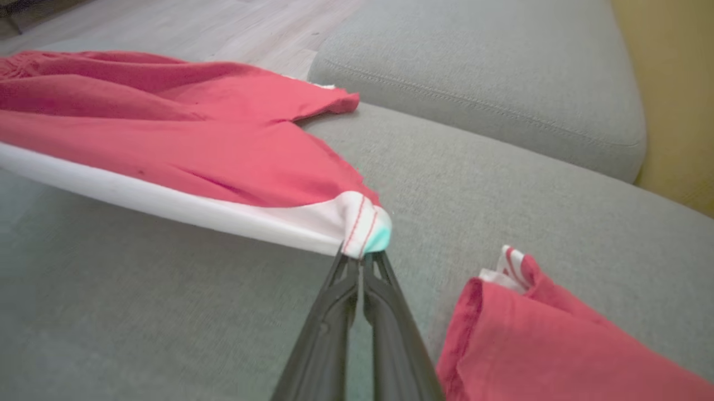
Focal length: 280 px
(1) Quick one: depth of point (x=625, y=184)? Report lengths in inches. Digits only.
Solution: 11.6
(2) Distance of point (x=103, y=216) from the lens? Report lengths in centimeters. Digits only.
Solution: 21.0
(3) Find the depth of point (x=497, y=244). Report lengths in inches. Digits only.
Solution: 8.3
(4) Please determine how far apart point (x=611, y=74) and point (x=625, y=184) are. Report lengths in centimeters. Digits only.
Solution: 26.9
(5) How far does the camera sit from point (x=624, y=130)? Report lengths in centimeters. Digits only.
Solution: 37.5
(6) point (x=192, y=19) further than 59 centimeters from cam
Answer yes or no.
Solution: yes
